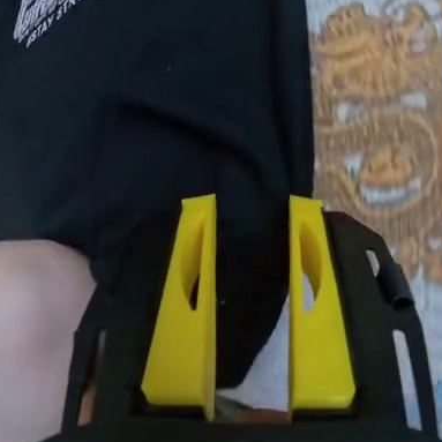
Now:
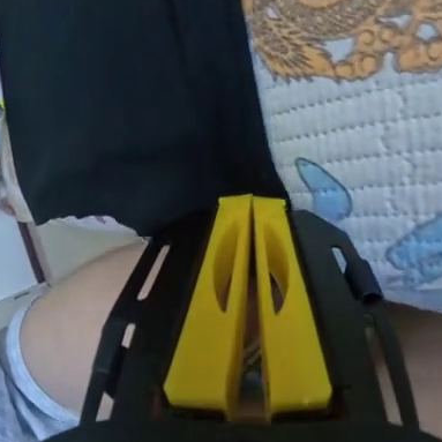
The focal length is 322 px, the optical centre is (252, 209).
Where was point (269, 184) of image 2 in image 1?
hidden
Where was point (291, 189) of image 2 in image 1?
hidden
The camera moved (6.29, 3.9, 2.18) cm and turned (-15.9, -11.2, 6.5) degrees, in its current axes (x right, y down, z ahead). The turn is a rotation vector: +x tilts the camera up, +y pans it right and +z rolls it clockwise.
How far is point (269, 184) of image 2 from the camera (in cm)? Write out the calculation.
Match in image 1: hidden, so can't triangulate
Depth ≈ 16.9 cm
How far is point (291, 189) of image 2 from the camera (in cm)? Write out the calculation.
Match in image 1: hidden, so can't triangulate
Depth ≈ 16.1 cm
